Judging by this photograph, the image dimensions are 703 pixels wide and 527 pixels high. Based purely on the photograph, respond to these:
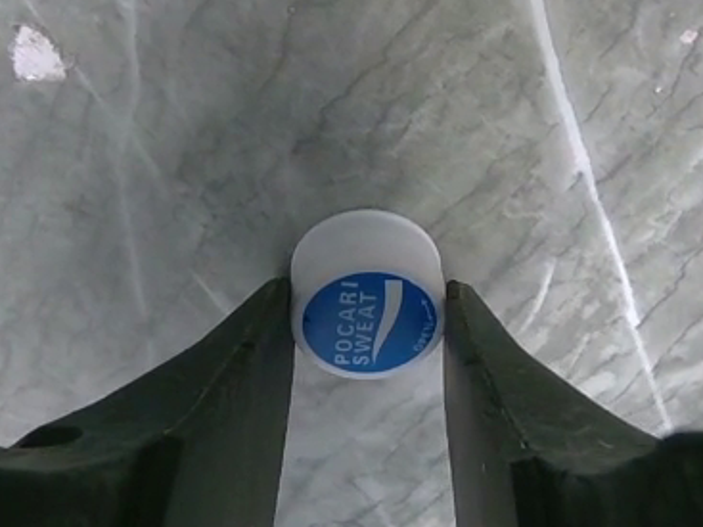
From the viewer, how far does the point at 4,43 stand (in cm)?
12.1

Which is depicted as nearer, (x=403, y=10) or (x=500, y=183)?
(x=403, y=10)

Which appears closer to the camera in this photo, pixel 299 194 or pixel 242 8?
pixel 242 8

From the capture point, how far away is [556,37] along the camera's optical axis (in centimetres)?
12.2

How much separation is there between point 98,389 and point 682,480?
0.15 metres

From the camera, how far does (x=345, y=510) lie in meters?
0.20

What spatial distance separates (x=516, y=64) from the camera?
125mm

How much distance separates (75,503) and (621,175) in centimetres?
11.5

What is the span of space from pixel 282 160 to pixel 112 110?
0.03m

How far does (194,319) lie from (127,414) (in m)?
0.07

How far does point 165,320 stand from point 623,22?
10.4 centimetres

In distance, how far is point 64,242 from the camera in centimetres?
14.4

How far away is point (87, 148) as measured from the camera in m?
0.13

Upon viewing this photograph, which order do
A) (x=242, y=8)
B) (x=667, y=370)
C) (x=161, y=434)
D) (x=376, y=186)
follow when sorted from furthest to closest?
1. (x=667, y=370)
2. (x=376, y=186)
3. (x=242, y=8)
4. (x=161, y=434)

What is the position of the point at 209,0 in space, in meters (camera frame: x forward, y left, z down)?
(0.117, 0.022, -0.041)

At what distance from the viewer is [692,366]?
0.17m

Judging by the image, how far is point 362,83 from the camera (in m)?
0.13

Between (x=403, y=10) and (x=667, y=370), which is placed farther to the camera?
(x=667, y=370)

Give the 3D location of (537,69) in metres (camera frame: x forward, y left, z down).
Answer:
(0.125, -0.032, -0.033)

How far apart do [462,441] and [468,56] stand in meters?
0.06

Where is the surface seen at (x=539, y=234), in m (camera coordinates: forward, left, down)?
(0.146, -0.037, -0.006)

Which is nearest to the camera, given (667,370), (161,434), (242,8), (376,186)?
(161,434)

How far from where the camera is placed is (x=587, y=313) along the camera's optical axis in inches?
6.27
